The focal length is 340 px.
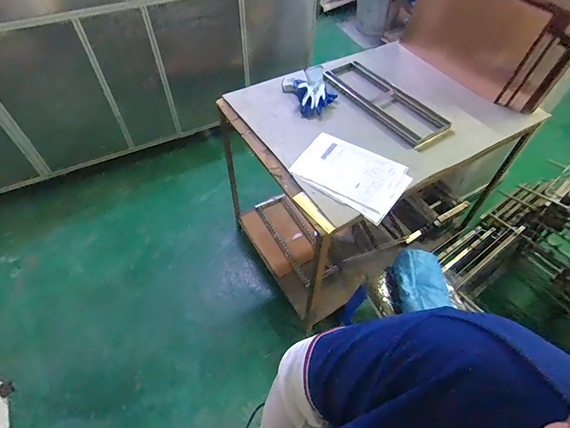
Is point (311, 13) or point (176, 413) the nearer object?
point (176, 413)

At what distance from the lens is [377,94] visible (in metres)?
1.24

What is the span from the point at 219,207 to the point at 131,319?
70.6 centimetres

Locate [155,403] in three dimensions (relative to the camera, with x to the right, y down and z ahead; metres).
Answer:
(-0.540, 0.787, 1.399)

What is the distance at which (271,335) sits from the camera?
153.9 centimetres

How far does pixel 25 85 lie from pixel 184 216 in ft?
3.15

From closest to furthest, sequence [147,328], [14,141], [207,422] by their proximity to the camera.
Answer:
[207,422] < [147,328] < [14,141]

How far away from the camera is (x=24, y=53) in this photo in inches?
59.41

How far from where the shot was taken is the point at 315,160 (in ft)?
3.42

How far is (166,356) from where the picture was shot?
1497mm

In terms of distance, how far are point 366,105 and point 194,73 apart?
1284 mm

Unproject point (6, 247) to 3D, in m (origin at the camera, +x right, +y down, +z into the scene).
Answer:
(-1.432, 0.172, 1.730)

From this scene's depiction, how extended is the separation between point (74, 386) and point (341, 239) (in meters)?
1.31

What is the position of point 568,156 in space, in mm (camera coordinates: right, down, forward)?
(1439, -293, 1704)

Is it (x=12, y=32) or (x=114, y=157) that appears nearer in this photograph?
(x=12, y=32)

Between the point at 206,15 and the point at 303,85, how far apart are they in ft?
2.98

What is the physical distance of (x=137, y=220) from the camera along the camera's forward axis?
1791mm

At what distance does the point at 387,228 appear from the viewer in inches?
67.25

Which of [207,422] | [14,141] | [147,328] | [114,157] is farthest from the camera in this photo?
[114,157]

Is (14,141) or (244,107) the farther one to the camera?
(14,141)

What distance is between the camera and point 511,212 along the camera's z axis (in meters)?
1.47

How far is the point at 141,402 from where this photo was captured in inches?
55.21

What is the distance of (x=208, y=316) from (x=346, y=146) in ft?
3.42
